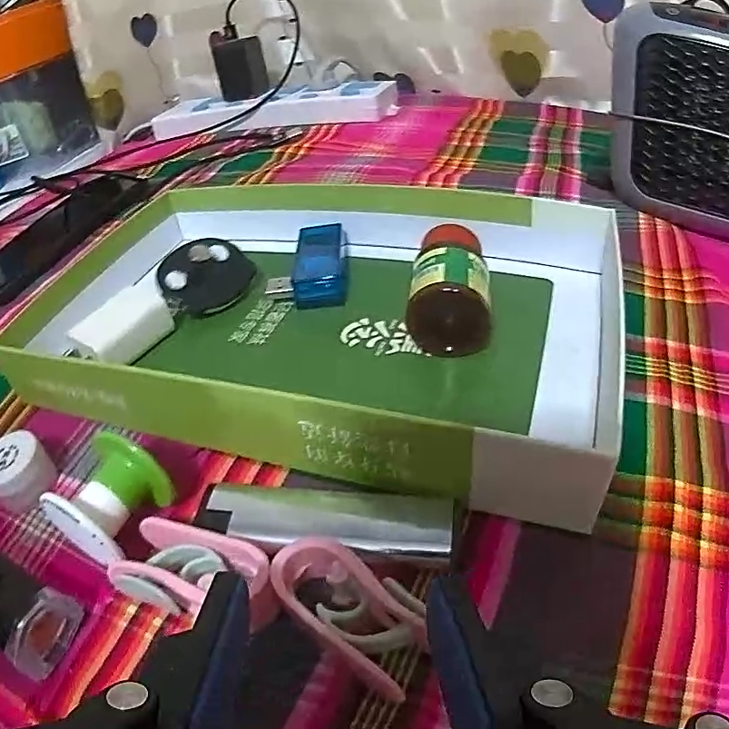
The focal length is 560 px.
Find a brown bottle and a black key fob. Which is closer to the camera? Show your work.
Brown bottle: at (448, 293), depth ~ 18.5 cm
Black key fob: at (206, 275), depth ~ 24.7 cm
Comparison: 18.5 < 24.7
Closer to the camera: brown bottle
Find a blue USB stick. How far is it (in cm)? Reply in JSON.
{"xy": [321, 266], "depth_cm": 23.6}
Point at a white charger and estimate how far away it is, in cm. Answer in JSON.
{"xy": [120, 330], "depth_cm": 22.0}
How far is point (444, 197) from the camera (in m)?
0.236
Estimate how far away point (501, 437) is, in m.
0.134
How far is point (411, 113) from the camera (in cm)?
45.2
